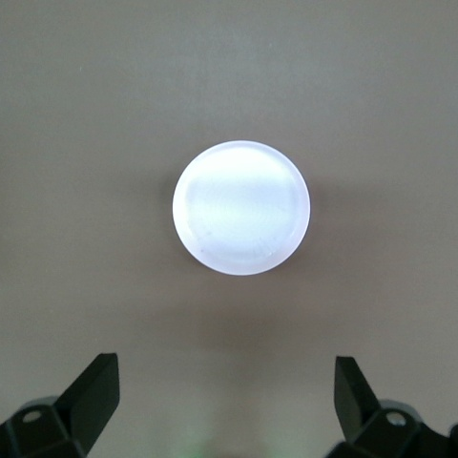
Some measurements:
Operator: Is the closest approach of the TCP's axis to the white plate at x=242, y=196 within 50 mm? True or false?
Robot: False
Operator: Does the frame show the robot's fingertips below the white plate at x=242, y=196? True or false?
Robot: True.
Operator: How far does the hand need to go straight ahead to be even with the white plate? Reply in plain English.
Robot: Estimated 354 mm.
